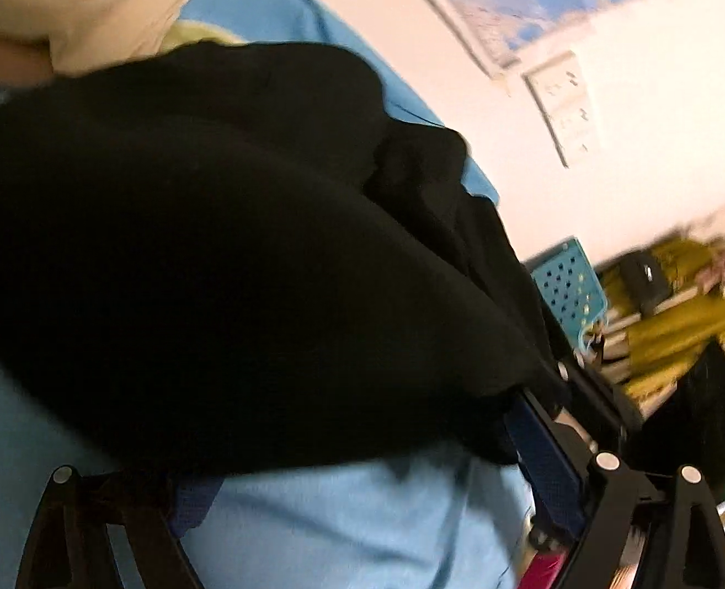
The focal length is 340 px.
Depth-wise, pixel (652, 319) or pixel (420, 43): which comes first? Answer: Pixel (420, 43) is in front.
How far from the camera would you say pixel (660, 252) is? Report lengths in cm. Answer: Looks like 84.1cm.
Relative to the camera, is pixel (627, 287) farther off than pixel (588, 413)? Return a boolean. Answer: true
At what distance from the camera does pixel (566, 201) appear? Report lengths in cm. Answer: It's about 61.7cm away.
